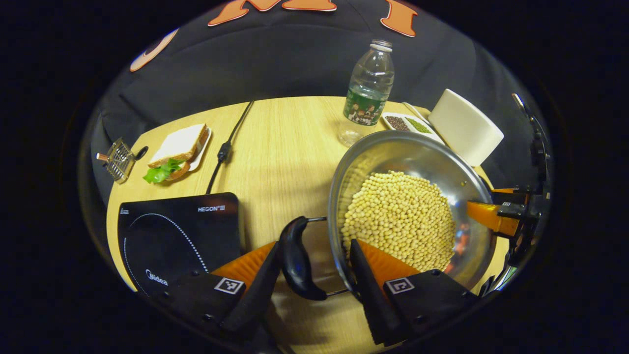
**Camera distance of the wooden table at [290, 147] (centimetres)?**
25.6 centimetres.

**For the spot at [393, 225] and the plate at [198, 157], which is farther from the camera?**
The plate at [198, 157].

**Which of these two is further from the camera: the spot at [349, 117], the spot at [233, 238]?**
The spot at [349, 117].

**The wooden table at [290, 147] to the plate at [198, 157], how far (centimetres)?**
16.6 centimetres.

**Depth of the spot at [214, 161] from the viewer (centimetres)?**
22.5 centimetres.

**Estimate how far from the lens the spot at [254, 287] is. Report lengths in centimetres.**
6.6 centimetres.

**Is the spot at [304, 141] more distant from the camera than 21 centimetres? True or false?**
True.

